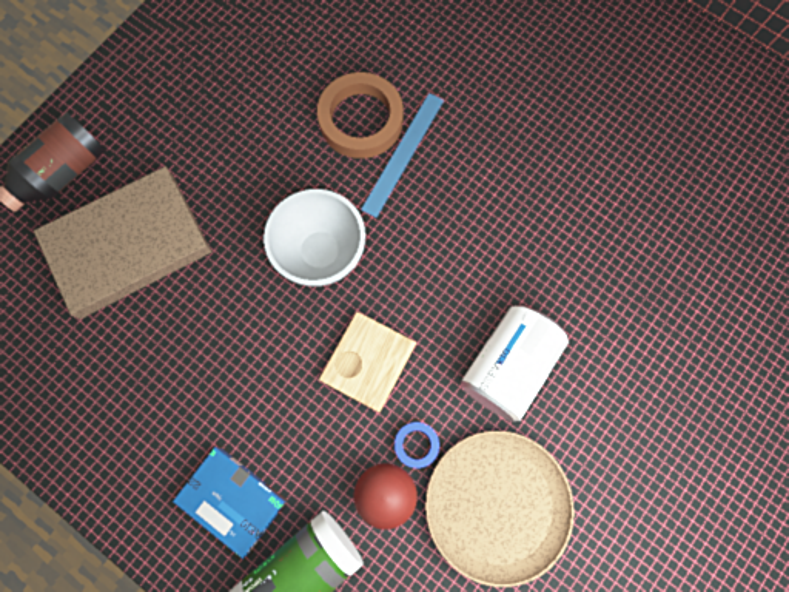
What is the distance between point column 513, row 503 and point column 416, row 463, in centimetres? 11.7
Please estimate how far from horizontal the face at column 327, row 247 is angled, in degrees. 0
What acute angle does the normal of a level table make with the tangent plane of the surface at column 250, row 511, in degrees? 90
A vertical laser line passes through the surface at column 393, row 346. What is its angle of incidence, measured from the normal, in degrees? 0
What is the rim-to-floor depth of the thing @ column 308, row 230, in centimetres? 4.9
